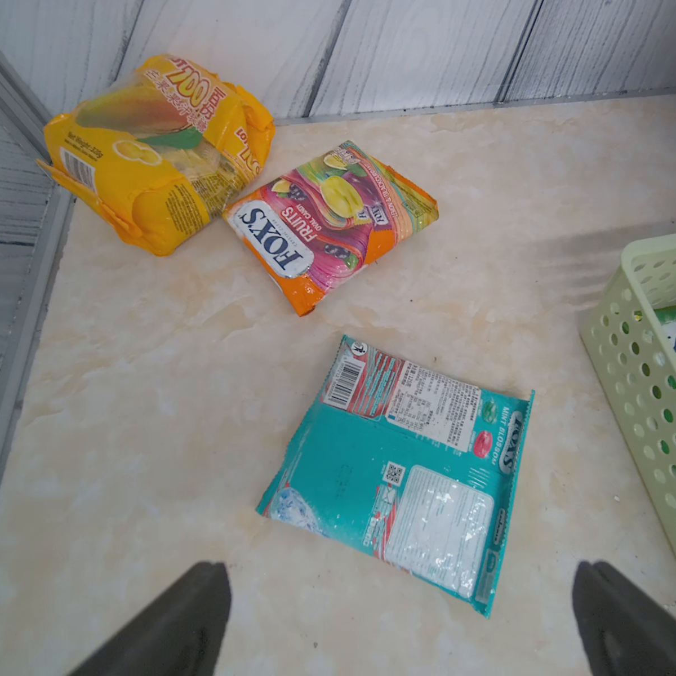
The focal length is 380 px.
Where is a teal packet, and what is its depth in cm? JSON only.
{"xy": [397, 475], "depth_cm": 25.2}
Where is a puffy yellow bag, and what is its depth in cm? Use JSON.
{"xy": [157, 151], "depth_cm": 31.7}
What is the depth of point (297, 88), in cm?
41.1
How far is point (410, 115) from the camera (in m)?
0.42
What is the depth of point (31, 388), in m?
0.29
